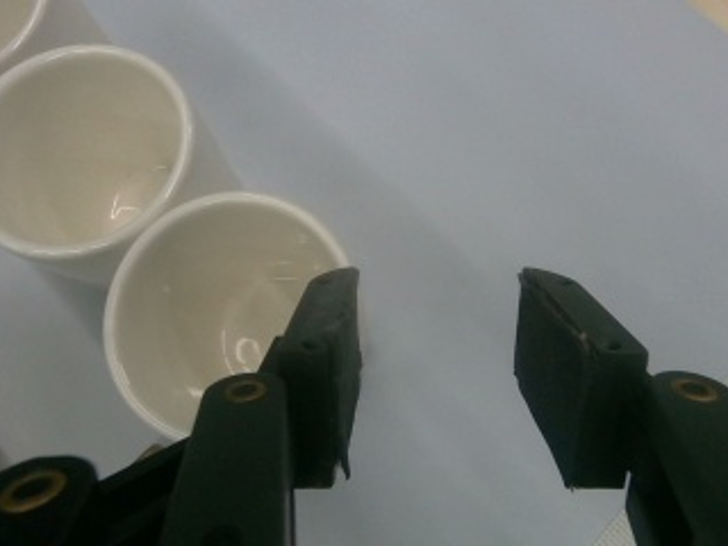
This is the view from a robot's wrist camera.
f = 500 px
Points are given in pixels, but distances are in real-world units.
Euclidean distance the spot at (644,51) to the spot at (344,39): 13.4 centimeters
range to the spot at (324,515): 17.2 centimeters
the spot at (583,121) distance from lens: 20.5 centimeters
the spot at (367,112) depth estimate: 21.1 centimeters
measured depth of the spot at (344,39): 22.1 centimeters
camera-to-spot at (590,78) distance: 21.0 centimeters
